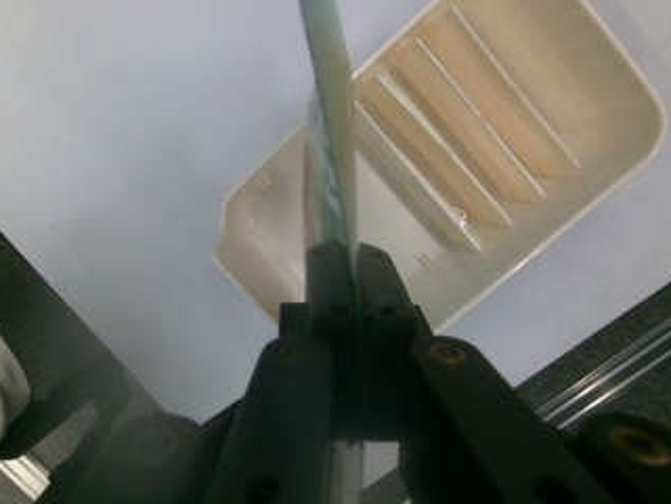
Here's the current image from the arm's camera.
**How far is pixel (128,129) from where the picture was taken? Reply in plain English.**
It's about 0.326 meters away.

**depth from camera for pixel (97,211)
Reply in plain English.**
Approximately 0.337 meters.

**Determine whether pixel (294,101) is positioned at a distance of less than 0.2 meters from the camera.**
No.

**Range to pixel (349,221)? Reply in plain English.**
It's 0.123 meters away.

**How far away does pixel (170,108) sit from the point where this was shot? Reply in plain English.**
Estimated at 0.324 meters.

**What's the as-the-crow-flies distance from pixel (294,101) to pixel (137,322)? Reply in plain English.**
Around 0.212 meters, point to point.

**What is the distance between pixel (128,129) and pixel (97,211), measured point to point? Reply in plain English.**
Close to 0.068 meters.

